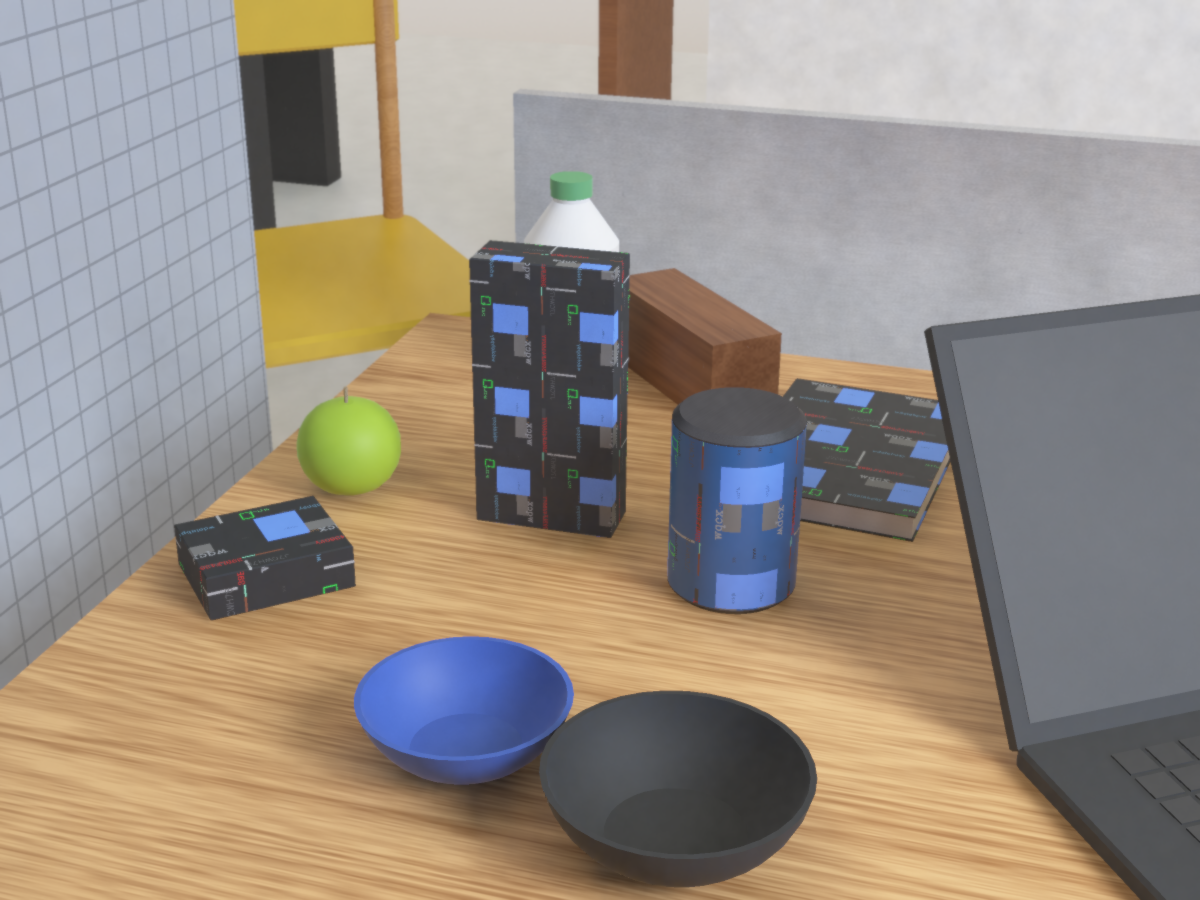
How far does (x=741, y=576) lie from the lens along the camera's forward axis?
888 millimetres

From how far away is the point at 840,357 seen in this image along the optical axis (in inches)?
59.35

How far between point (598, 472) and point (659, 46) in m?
2.259

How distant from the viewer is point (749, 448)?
0.855 meters

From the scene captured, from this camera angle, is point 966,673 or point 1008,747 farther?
point 966,673

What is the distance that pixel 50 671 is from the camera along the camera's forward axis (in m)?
0.846

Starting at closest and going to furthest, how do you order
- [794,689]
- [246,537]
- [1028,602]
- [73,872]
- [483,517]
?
1. [73,872]
2. [1028,602]
3. [794,689]
4. [246,537]
5. [483,517]

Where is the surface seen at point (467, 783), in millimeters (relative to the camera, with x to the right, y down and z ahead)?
(-61, 154, 746)

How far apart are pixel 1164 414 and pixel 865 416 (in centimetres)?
30.3

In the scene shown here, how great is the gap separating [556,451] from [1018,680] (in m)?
0.316

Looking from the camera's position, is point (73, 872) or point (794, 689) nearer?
point (73, 872)

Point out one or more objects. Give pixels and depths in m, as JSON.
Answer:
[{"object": "box", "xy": [264, 557], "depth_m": 0.902}, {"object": "can", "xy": [735, 499], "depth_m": 0.868}]

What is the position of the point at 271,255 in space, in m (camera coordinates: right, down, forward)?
(-0.421, -0.249, 2.068)

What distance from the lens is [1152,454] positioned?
81.8 cm

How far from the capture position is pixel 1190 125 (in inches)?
94.20

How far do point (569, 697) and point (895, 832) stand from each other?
163 millimetres

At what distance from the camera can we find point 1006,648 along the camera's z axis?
0.778 meters

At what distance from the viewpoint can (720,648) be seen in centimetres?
87.1
